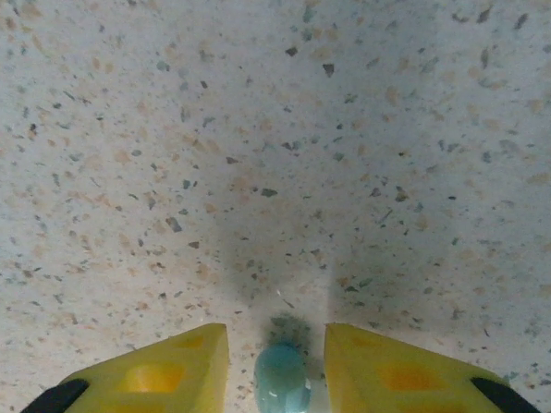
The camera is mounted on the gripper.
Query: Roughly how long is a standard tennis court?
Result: About 23.8 metres
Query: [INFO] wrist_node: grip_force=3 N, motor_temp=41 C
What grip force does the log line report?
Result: The log line reports a grip force of 3 N.
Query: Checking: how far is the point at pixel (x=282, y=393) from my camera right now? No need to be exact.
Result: 93 millimetres.
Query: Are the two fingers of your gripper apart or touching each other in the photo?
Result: Apart
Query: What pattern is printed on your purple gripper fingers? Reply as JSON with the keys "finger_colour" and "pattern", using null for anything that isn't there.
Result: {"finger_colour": "yellow, not purple", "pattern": null}
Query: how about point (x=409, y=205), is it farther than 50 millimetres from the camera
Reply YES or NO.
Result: YES.
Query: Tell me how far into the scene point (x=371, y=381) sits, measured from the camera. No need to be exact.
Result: 63 millimetres.
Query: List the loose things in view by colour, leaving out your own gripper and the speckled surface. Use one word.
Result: Teal
